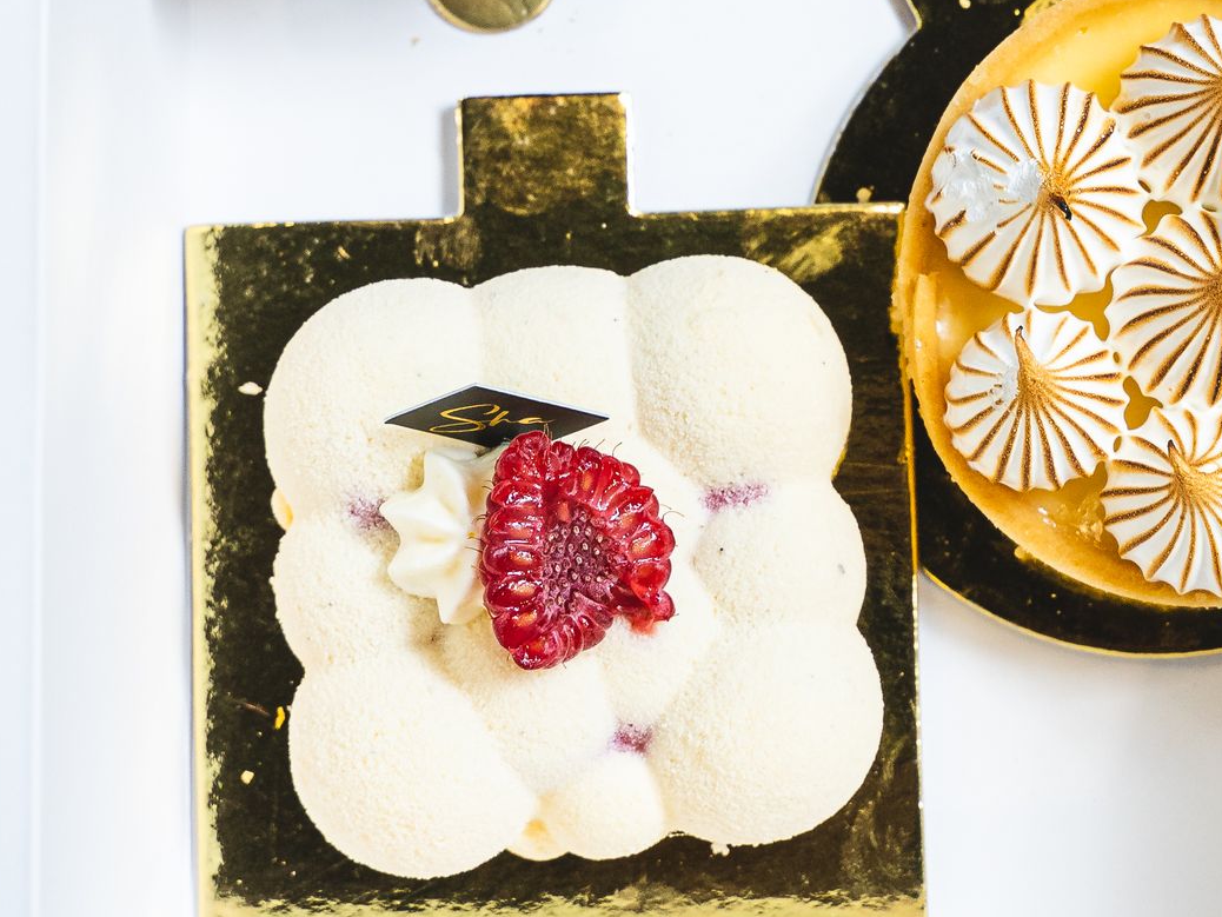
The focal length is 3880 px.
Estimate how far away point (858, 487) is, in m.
0.508
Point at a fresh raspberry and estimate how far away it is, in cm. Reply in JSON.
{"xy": [569, 551], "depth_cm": 48.3}
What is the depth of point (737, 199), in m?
0.519
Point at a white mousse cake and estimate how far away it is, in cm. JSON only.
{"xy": [606, 639], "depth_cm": 49.1}
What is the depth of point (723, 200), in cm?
51.9
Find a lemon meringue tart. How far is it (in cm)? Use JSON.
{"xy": [1201, 286], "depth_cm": 50.4}
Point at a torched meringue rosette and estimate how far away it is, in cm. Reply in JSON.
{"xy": [1036, 192], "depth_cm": 50.0}
